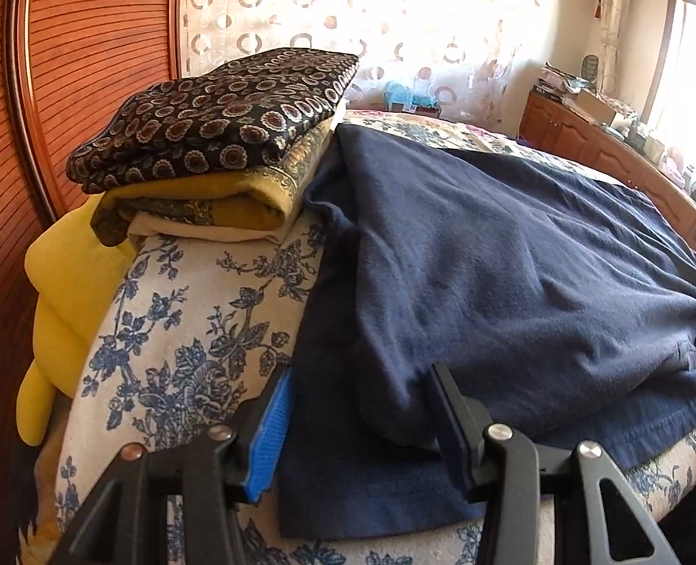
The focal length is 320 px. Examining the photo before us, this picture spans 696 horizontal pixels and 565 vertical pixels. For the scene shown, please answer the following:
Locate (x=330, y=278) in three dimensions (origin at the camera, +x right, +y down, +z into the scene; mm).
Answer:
(-8, -2, 153)

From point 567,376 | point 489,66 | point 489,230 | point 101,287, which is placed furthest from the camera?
point 489,66

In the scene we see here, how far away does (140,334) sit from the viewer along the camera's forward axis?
0.132 m

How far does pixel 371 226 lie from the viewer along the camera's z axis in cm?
15.4

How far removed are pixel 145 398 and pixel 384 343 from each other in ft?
0.347

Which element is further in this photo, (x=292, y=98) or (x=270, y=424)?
(x=292, y=98)

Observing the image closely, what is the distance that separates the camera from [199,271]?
165 mm

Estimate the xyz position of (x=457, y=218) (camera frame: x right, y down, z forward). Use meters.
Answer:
(0.066, -0.039, 0.181)

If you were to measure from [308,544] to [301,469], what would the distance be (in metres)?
0.029

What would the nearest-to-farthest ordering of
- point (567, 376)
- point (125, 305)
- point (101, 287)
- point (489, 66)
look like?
1. point (567, 376)
2. point (125, 305)
3. point (101, 287)
4. point (489, 66)

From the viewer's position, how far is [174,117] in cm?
18.0

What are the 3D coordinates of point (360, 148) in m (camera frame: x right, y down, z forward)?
(0.009, -0.100, 0.222)

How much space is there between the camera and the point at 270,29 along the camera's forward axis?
4.552 ft

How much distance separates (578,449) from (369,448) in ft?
0.232

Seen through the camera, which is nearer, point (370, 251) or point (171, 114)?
point (370, 251)

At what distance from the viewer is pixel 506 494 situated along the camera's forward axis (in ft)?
0.162

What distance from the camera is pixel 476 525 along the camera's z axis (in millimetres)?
86

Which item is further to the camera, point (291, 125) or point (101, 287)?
point (101, 287)

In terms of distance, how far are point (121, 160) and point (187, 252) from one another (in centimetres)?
7.6

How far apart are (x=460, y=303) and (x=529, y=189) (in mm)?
202

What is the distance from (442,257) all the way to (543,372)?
0.245ft

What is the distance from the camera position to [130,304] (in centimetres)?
14.4

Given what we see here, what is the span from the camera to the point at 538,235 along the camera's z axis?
183 mm
